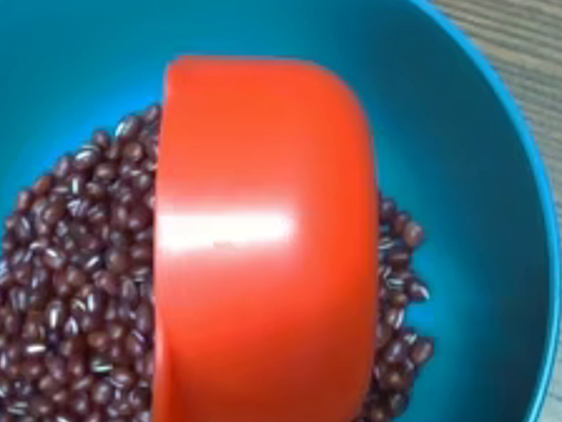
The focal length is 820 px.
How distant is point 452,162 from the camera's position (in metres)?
0.203

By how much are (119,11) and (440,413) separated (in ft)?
0.432

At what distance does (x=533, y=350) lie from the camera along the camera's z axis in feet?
0.539

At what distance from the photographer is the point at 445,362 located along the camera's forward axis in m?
0.212

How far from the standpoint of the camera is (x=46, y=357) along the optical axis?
8.49 inches

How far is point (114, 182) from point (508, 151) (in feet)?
0.368

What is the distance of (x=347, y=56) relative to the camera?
21.3 cm

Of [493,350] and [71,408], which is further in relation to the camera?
[71,408]

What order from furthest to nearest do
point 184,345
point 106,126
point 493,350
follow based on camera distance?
point 106,126
point 493,350
point 184,345

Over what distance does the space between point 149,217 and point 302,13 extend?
6.9 cm

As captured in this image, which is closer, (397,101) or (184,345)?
(184,345)

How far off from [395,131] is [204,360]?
0.502 feet

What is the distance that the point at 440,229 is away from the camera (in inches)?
8.61

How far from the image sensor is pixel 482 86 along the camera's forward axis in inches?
7.02

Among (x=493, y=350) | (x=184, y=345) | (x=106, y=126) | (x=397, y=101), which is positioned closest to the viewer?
(x=184, y=345)

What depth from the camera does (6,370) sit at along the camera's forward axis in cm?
21.7

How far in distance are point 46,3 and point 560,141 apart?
0.171m

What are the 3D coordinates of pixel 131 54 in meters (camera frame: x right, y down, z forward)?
(-0.042, -0.044, 0.229)

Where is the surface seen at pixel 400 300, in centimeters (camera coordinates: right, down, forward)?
(3.1, 2.4, 22.3)

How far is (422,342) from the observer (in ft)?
0.711

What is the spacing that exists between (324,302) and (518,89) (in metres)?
0.228

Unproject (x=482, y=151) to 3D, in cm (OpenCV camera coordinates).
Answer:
(4.4, -1.3, 18.8)
